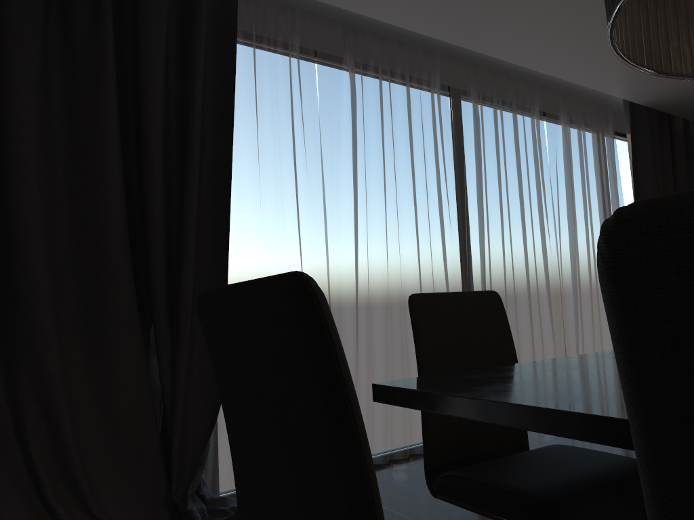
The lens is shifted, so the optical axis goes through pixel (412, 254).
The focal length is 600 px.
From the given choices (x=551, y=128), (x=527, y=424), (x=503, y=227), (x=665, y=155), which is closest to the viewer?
(x=527, y=424)

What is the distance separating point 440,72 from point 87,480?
322 centimetres

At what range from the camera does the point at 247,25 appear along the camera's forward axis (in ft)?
10.7

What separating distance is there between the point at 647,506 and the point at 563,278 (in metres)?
4.77

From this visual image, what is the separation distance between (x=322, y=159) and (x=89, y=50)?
1.31 meters

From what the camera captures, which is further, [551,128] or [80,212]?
[551,128]

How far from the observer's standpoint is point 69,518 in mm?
2262

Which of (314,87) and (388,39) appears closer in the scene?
(314,87)

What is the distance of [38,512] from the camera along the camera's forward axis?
224cm

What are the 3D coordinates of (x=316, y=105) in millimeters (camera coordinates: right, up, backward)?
(-564, 869, -3495)

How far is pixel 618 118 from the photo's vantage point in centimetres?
577

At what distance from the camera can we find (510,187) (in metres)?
4.60

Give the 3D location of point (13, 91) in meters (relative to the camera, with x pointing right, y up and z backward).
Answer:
(-1.56, 0.63, -2.33)

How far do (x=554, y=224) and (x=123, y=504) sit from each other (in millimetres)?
3582

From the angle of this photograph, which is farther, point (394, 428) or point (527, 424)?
point (394, 428)

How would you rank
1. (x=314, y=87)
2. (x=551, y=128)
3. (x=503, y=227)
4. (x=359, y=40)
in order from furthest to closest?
(x=551, y=128) > (x=503, y=227) > (x=359, y=40) > (x=314, y=87)

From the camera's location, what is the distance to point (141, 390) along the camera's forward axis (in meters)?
2.60

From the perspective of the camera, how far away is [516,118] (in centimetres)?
464

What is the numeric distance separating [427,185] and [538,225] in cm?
115

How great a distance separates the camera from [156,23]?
2.71 m

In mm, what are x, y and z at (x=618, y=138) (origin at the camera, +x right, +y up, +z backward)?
(2005, 1126, -5803)

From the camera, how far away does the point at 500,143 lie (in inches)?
179

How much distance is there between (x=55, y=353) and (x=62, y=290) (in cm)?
26
